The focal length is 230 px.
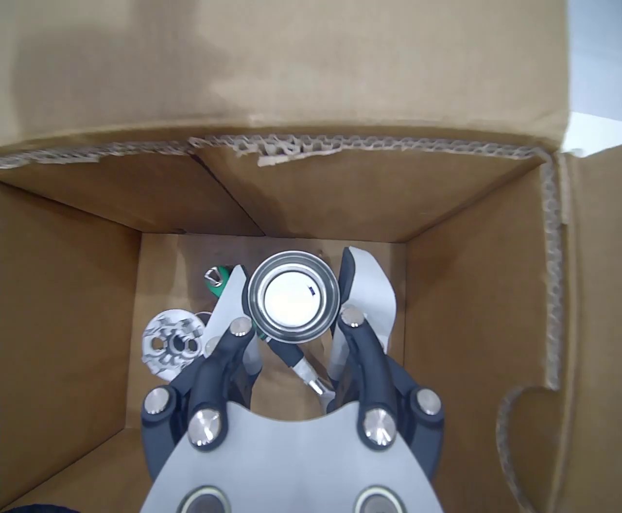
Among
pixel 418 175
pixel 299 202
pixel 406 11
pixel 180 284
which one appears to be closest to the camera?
pixel 406 11

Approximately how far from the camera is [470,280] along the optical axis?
13.1 centimetres

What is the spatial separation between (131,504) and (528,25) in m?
0.352

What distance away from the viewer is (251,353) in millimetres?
88

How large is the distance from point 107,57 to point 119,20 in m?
0.016

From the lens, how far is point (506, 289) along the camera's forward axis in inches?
4.10

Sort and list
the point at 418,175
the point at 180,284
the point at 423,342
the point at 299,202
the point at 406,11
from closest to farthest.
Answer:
the point at 406,11, the point at 418,175, the point at 299,202, the point at 423,342, the point at 180,284

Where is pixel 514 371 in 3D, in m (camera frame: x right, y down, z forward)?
(0.090, 0.050, 0.098)

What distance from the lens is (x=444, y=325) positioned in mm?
157

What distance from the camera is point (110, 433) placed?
0.222 metres

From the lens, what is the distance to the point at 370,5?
2.99 inches

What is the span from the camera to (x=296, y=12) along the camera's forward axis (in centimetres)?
7.8

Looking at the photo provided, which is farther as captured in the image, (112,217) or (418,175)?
(112,217)

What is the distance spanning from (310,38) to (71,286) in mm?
243

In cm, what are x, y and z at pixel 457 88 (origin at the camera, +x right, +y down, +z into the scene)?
(5.4, -6.1, 7.9)

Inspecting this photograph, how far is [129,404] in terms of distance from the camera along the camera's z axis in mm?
242

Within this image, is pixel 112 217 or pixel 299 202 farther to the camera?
pixel 112 217

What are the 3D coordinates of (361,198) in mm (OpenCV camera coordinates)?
(32, -33, 137)

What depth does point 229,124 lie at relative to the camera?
0.087 m

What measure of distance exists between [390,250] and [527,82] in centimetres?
16.7

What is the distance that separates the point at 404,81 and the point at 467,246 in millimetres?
99

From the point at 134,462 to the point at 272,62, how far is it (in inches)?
12.49

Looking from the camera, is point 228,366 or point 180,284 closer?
point 228,366
